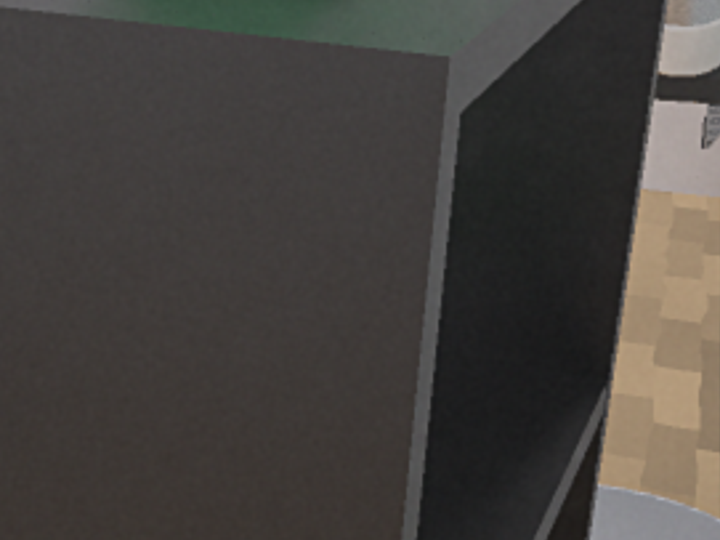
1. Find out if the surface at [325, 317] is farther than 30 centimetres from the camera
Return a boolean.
True
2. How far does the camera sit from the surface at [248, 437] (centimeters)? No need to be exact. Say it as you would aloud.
Thirty-nine centimetres.
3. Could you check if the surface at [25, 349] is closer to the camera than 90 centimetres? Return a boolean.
True
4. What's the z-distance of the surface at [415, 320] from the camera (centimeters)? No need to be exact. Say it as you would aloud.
Thirty-seven centimetres.
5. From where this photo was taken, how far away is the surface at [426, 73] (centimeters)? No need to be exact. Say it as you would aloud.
Thirty-five centimetres.
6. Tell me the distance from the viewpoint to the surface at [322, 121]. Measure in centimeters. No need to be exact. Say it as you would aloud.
Thirty-six centimetres.
